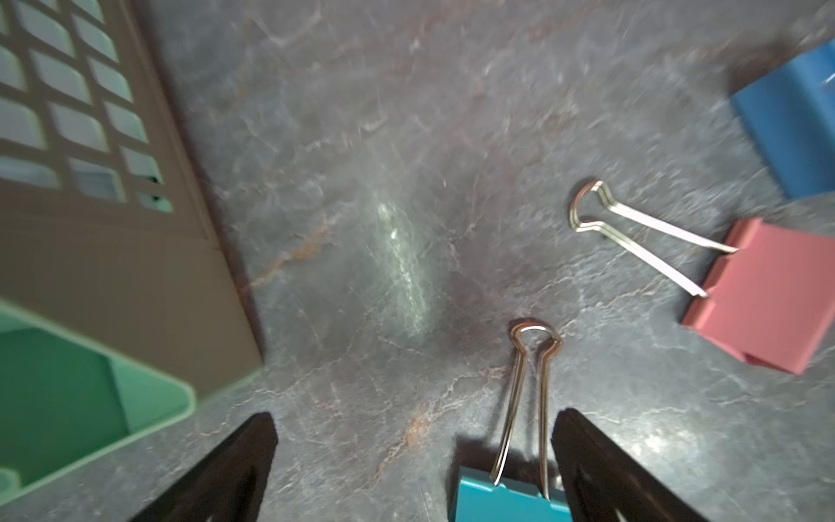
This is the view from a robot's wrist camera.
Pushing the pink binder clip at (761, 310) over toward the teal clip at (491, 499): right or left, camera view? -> left
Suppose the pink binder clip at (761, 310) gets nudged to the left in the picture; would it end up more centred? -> yes
